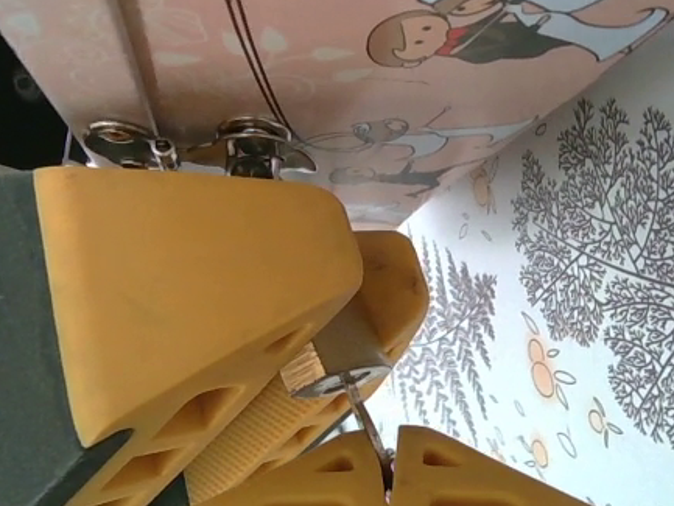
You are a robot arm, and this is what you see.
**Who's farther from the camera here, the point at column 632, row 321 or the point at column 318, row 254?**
point at column 632, row 321

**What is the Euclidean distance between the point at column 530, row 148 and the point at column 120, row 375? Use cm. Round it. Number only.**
12

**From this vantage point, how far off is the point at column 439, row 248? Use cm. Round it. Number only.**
23

